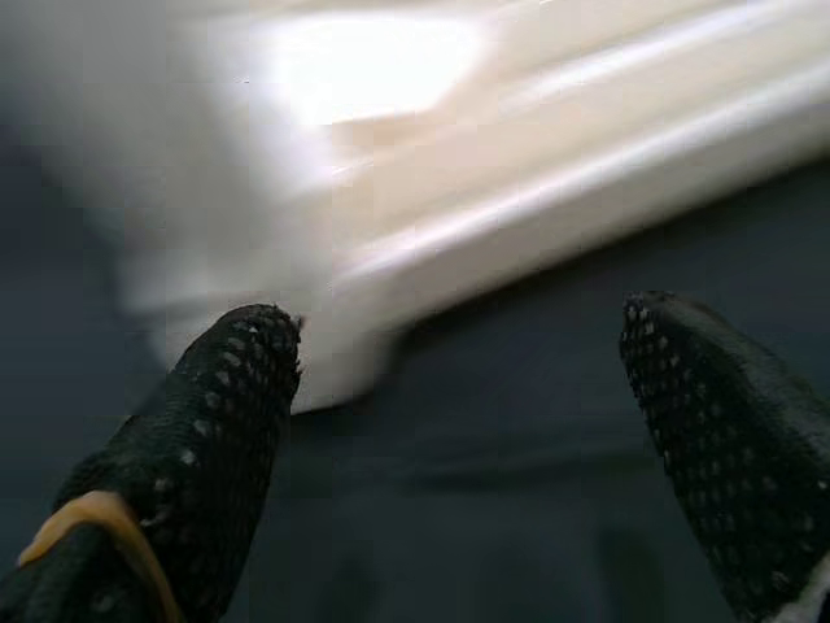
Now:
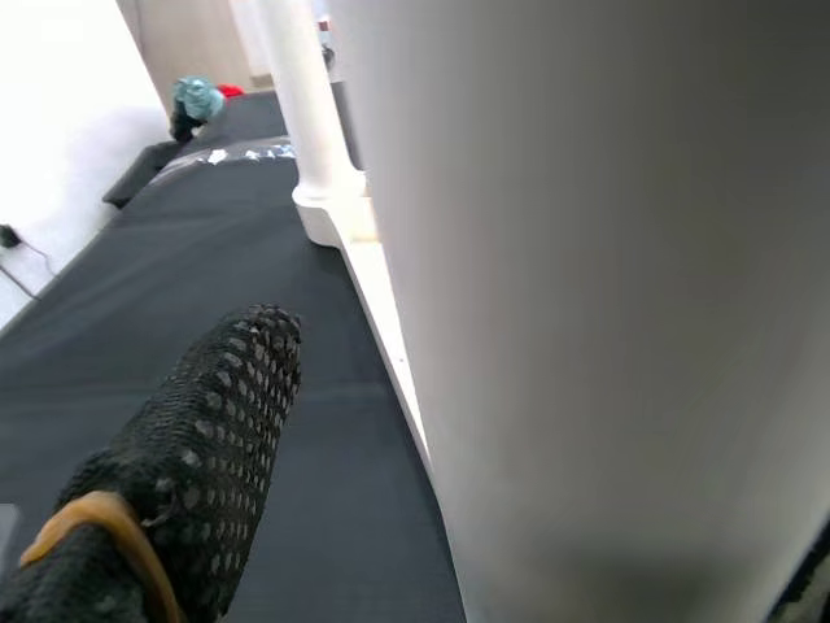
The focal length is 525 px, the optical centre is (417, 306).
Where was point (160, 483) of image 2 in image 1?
on the gripper
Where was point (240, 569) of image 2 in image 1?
on the gripper
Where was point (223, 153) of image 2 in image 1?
out of view
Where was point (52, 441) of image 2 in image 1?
out of view
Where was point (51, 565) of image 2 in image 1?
on the gripper
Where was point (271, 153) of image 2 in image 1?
out of view
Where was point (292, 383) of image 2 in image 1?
on the gripper
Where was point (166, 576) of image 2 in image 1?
on the gripper
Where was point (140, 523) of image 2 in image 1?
on the gripper
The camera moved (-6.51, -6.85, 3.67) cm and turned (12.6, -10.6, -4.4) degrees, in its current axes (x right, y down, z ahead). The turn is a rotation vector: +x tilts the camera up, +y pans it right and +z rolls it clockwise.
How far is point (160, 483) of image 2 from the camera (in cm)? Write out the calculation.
Match in image 1: it moves with the camera, so can't triangulate
Depth ≈ 5.8 cm
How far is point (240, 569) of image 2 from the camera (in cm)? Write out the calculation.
Match in image 1: it moves with the camera, so can't triangulate
Depth ≈ 6.5 cm
